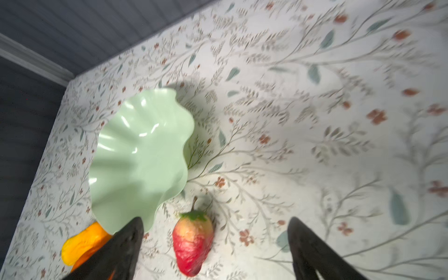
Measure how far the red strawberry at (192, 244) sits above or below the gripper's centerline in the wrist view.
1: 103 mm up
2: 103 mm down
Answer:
2
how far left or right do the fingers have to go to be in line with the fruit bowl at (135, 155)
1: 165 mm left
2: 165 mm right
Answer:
1
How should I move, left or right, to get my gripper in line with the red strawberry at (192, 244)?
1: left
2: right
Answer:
1
